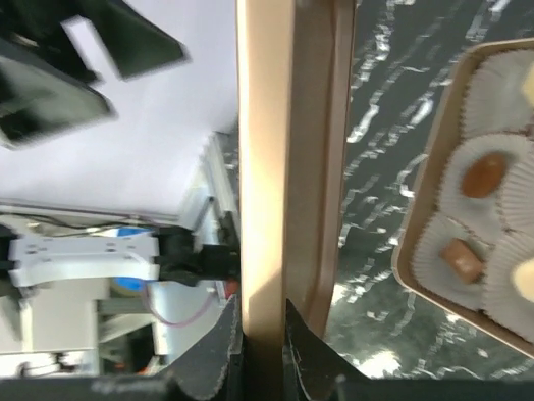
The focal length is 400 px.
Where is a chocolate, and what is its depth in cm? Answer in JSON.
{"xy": [484, 176], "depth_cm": 30.5}
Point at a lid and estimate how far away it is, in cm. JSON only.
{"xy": [265, 153], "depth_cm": 8.4}
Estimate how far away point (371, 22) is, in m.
0.453
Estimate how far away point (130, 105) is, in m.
0.760
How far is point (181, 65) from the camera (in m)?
0.718
